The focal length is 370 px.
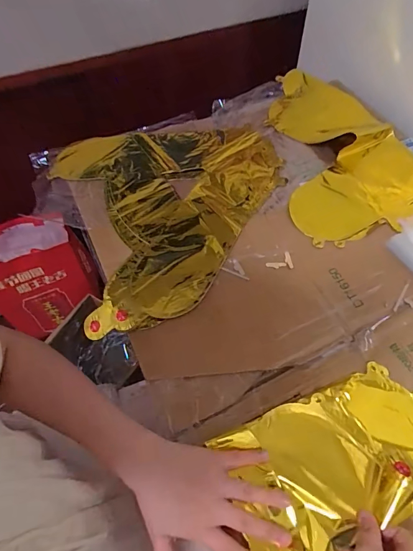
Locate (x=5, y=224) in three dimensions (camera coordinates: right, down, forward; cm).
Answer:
(-57.6, -14.7, 105.4)

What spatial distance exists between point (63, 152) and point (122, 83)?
1.498 feet

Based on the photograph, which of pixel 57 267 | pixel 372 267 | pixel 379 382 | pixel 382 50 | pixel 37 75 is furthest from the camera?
pixel 57 267

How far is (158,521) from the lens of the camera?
34.6 cm

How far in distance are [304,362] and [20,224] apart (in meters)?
0.955

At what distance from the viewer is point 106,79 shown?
1.020 meters

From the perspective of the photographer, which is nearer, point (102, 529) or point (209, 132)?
point (102, 529)

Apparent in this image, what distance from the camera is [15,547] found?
24.8cm

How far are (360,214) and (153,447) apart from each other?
43.0cm

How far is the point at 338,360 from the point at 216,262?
20.0cm

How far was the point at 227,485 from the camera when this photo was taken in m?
0.357

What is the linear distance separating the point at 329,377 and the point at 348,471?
0.097 m

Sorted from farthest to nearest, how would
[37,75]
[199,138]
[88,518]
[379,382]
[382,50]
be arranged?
[37,75]
[382,50]
[199,138]
[379,382]
[88,518]

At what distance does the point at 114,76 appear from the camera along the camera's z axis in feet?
3.250

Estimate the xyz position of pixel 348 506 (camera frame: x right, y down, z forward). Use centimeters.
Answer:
(13.4, 21.9, 34.8)

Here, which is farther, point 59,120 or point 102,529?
point 59,120

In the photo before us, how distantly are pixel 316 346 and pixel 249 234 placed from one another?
186mm

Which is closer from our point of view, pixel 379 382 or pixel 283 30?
pixel 379 382

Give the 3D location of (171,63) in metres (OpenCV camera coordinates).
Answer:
(-0.090, -0.544, 0.943)

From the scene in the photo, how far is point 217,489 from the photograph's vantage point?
1.152 feet

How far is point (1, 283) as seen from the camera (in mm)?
1037

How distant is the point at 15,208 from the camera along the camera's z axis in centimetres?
101.7

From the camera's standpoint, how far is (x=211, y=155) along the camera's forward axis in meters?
0.624
